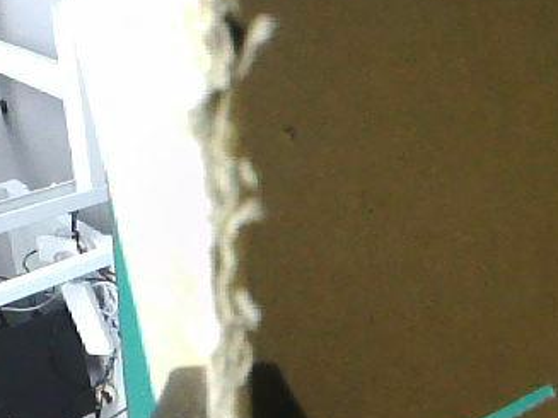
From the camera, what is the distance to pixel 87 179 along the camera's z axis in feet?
7.036

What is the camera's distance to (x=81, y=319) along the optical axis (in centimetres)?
222.3

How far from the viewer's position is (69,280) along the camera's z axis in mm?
2201

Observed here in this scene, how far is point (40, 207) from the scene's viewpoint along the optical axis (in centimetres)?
206.1

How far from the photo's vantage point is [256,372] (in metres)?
0.112

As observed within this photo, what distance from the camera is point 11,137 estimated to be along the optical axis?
281.8 cm
